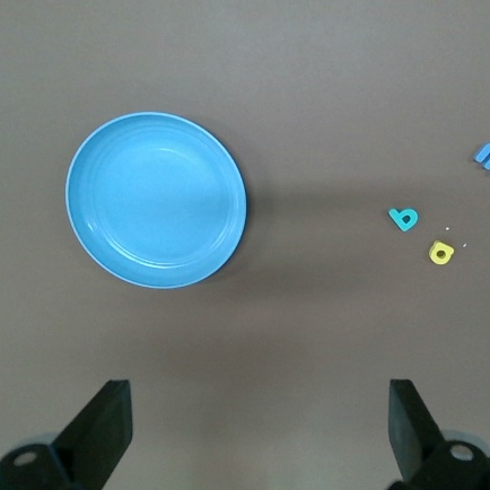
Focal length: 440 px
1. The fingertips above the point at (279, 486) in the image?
yes
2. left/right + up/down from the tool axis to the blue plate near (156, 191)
left 141 mm, then up 70 mm
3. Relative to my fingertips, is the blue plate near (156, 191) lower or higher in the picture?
higher
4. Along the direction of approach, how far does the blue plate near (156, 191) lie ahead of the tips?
338 mm
